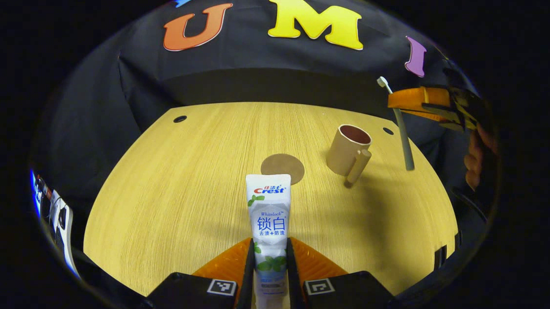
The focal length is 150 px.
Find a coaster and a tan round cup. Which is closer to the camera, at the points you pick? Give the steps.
Coaster: at (282, 168), depth: about 30.2 cm
Tan round cup: at (347, 150), depth: about 25.6 cm
Depths: 25.6 < 30.2
Closer to the camera: tan round cup
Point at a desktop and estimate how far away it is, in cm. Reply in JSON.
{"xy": [180, 194], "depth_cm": 24.6}
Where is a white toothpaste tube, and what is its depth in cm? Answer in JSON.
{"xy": [268, 228], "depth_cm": 12.0}
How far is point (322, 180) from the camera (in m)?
0.290
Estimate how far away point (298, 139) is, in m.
0.376
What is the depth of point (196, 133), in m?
0.374
